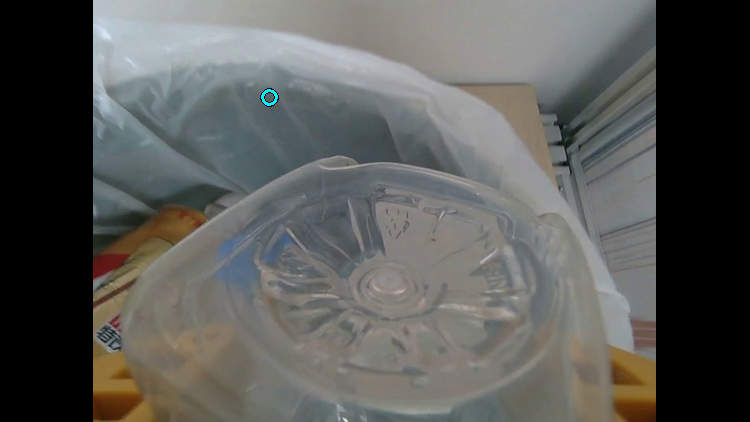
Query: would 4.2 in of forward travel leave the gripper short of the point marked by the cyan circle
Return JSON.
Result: {"result": false}
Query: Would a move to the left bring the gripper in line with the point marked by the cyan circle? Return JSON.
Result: {"result": true}
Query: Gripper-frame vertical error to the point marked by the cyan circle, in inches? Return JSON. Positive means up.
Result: {"up_in": 2.0}
